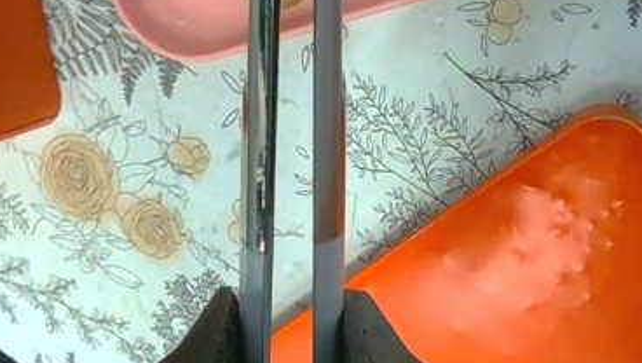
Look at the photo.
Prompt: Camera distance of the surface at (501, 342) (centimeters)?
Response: Roughly 29.1 centimeters.

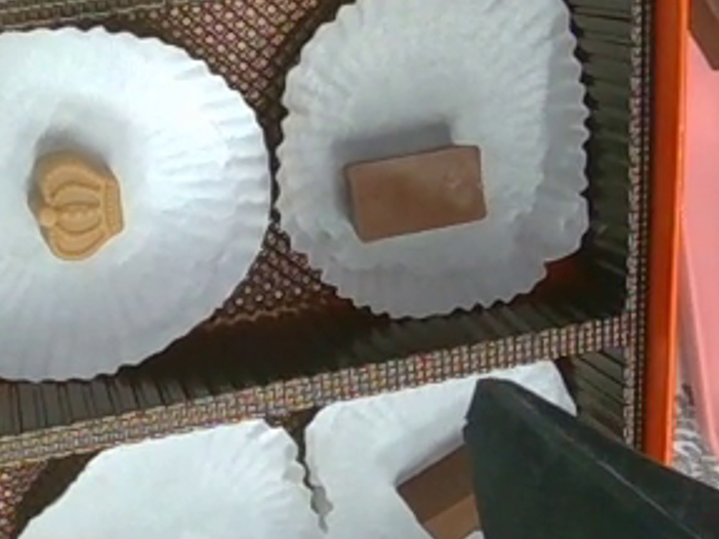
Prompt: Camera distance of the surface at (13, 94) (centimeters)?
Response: Roughly 25.9 centimeters.

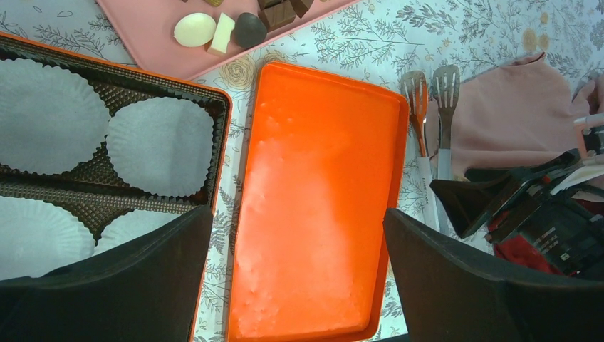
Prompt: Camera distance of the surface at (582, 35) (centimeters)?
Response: Roughly 57.1 centimeters.

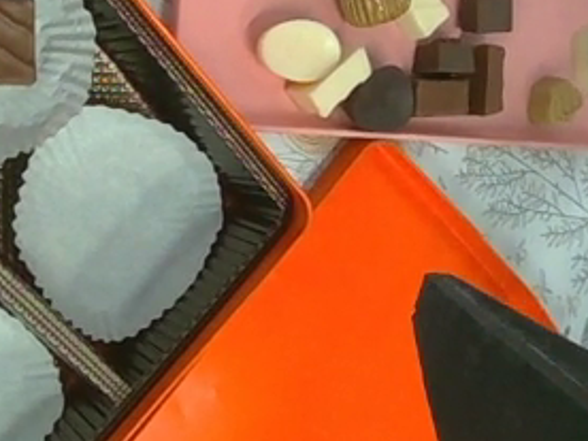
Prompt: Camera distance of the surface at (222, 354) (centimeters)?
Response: Roughly 43.5 centimeters.

